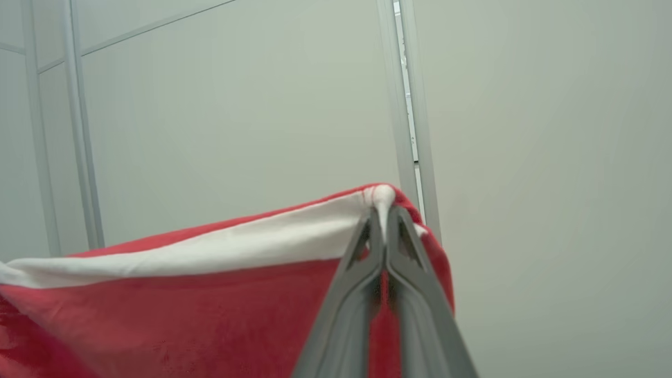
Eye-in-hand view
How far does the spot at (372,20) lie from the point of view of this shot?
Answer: about 24.8 in
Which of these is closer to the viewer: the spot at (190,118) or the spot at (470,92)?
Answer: the spot at (470,92)
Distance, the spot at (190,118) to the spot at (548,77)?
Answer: about 29.1 in
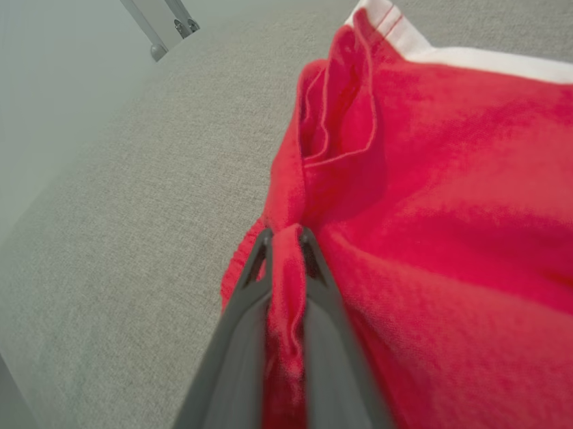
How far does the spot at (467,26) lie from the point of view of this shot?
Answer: about 8.4 in
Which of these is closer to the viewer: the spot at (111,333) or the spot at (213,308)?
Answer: the spot at (213,308)
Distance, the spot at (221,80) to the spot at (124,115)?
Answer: about 5.8 in
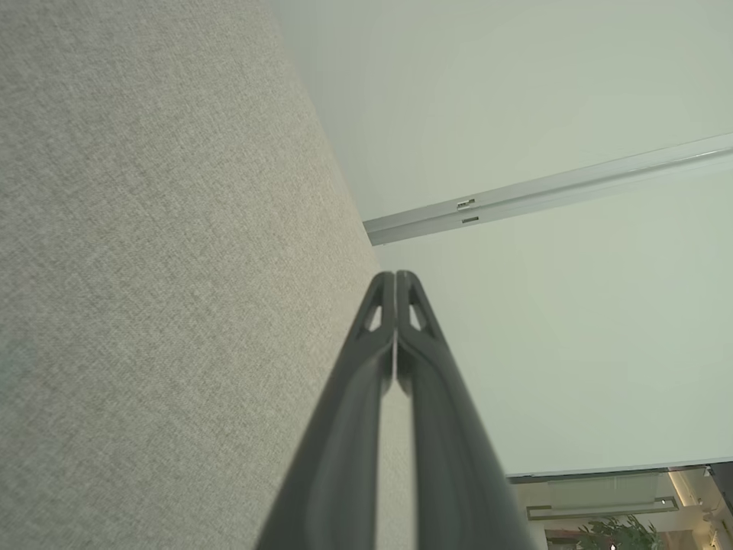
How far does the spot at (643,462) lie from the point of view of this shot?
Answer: about 42.7 in
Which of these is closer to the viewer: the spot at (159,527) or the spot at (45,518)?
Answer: the spot at (45,518)
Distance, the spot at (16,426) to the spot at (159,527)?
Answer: about 2.8 in
